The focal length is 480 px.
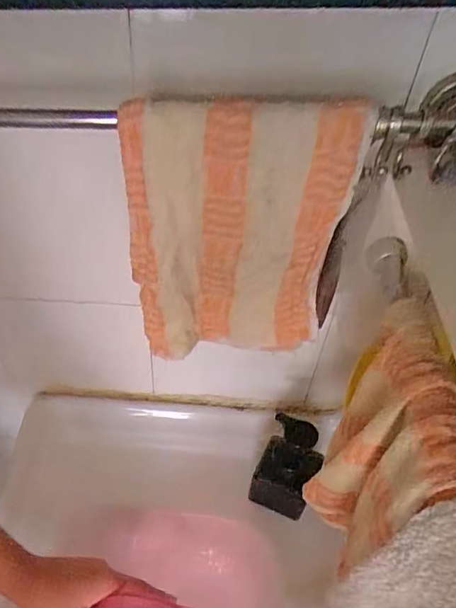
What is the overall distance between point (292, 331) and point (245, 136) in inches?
6.84

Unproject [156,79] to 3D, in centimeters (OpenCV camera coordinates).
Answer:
(-5.5, -15.6, 38.2)

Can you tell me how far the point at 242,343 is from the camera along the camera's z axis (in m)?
0.46

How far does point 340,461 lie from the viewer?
0.38 meters

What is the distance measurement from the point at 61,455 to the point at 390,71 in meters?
0.51

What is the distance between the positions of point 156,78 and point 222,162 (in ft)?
0.30

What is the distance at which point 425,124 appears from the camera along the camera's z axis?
0.34 m

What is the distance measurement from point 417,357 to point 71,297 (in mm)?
351

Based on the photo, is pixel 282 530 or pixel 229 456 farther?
pixel 229 456

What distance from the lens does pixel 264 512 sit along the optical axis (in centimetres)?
55.5

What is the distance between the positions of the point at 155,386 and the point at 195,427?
0.08 metres

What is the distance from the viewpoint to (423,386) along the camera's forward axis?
315 millimetres

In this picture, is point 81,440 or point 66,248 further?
point 81,440

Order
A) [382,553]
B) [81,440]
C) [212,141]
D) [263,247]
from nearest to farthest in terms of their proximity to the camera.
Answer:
[382,553] → [212,141] → [263,247] → [81,440]

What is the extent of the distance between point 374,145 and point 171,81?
0.484 feet

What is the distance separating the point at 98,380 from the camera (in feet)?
2.03

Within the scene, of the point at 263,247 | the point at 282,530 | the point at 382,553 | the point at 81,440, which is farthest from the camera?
the point at 81,440

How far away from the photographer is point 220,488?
1.896ft

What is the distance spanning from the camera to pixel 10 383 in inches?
24.51

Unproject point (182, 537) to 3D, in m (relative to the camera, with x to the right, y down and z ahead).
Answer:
(-0.054, 0.288, 0.542)

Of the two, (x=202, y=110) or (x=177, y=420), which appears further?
(x=177, y=420)

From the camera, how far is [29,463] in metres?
0.57

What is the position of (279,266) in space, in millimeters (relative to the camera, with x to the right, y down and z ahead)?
(37, -25, 398)
